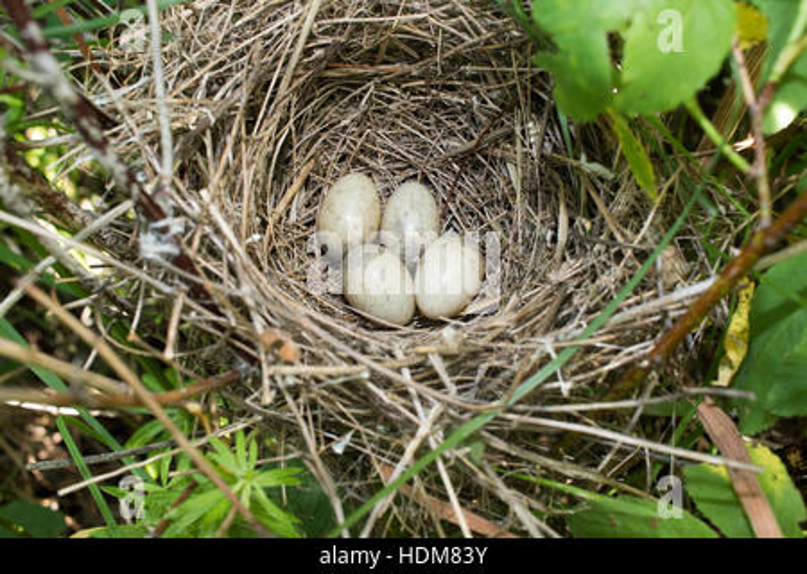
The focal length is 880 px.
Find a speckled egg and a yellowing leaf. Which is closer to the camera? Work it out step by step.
Speckled egg: pixel (409, 221), depth ~ 26.1 cm
Yellowing leaf: pixel (736, 339), depth ~ 19.8 cm
Compare the depths: 19.8 < 26.1
Closer: yellowing leaf
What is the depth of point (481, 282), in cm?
25.7
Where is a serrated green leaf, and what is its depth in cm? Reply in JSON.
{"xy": [635, 155], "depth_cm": 19.2}
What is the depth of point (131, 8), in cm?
23.2
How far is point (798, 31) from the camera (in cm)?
15.9
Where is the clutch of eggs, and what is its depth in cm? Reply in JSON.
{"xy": [399, 252], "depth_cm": 26.5}
